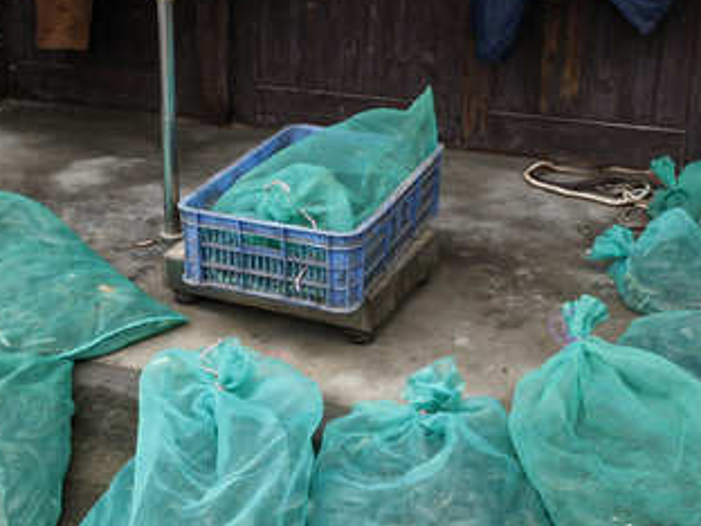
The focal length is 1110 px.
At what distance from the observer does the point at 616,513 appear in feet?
9.40

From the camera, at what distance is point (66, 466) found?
3.33 metres

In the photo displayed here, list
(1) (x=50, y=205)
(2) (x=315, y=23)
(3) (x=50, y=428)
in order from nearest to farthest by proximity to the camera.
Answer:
(3) (x=50, y=428), (1) (x=50, y=205), (2) (x=315, y=23)

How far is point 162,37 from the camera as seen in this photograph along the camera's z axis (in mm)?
4046

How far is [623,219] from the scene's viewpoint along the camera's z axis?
487cm

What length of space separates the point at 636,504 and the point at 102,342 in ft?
5.70

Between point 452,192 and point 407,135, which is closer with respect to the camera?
point 407,135

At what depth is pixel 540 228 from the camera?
477 cm

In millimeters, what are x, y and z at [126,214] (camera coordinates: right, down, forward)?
(-967, -210, 4775)

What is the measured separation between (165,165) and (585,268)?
5.49 feet

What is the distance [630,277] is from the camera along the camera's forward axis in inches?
162

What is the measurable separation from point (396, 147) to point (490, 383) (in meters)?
0.94

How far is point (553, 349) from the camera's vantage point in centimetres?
377

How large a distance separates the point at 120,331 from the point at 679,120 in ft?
10.1

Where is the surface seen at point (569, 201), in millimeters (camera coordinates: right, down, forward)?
(991, -284, 5094)

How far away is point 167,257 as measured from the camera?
391 cm

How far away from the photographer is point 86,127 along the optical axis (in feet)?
19.4

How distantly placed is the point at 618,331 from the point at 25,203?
2183mm

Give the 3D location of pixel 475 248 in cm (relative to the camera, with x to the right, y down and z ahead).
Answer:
(50, -6, 455)

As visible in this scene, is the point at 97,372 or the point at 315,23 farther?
the point at 315,23

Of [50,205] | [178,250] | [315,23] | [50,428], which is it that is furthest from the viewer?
[315,23]

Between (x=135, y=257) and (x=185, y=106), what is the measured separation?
6.30ft
